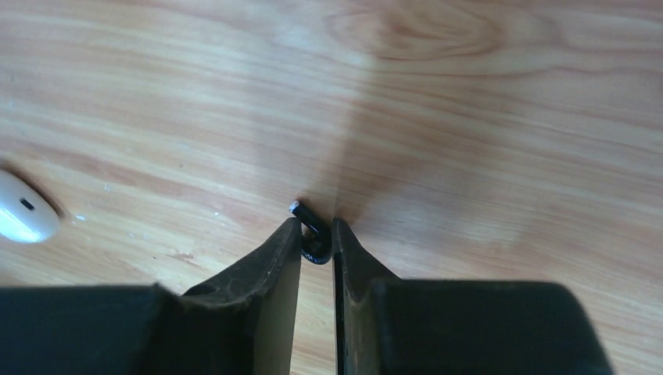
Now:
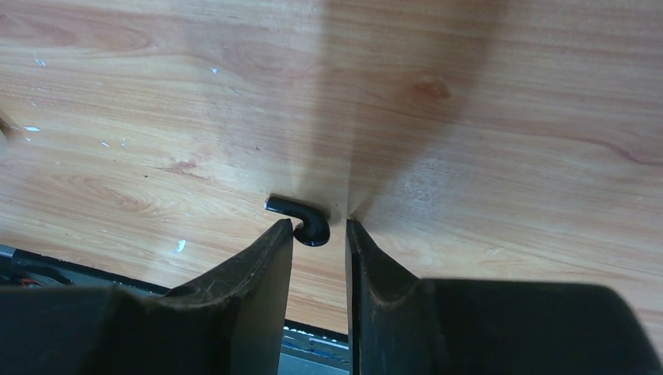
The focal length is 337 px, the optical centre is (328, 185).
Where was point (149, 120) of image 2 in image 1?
[167, 228]
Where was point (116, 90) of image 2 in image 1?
[151, 209]
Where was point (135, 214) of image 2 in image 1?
[137, 280]
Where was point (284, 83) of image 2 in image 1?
[256, 226]
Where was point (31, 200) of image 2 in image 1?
[51, 258]
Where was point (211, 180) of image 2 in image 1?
[202, 267]
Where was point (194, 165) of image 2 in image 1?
[192, 257]
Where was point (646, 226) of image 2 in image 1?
hidden
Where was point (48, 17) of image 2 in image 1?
[122, 172]
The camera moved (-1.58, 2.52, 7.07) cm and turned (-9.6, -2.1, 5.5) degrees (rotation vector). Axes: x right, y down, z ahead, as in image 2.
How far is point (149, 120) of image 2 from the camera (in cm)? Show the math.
Match in image 1: (167, 228)
Lens distortion: small
Without the rotation = (167, 228) rotated by (9.6, 2.1, -5.5) degrees = (186, 185)
Parallax in y = 185 - 120 = 65 px
Pixels from centre = 185 - 185 = 0 px
Depth = (focal length × move down - pixels from centre × move ahead) / parallax = (337 × 2.52 - 0 × 7.07) / 65 = (849.24 - 0) / 65 = 849.24 / 65 = 13.1 cm
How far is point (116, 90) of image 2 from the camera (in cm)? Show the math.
Match in image 1: (151, 209)
Lens distortion: small
Without the rotation = (151, 209) rotated by (9.6, 2.1, -5.5) degrees = (167, 169)
Parallax in y = 169 - 90 = 79 px
Pixels from centre = 169 - 185 = -16 px
Depth = (focal length × move down - pixels from centre × move ahead) / parallax = (337 × 2.52 - (-16) × 7.07) / 79 = (849.24 - (-113.12)) / 79 = 962.36 / 79 = 12.2 cm
